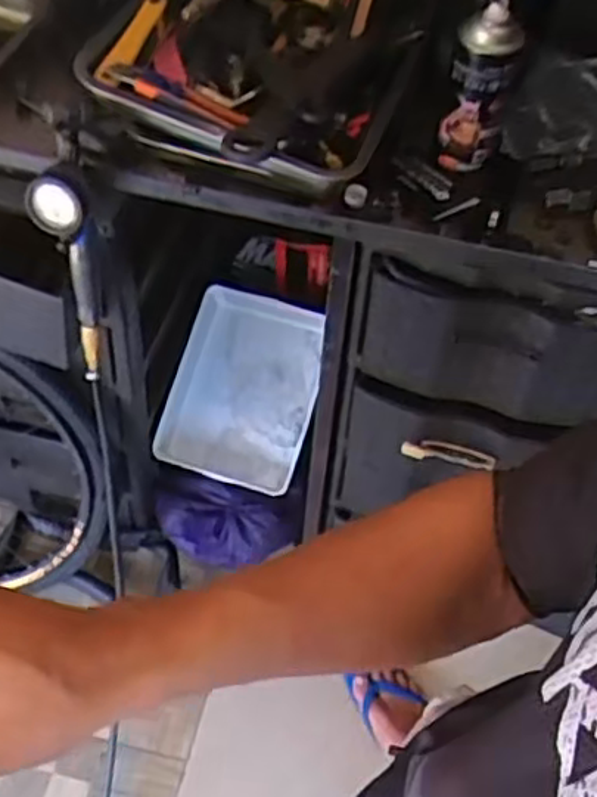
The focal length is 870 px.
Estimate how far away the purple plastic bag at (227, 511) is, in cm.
149.5
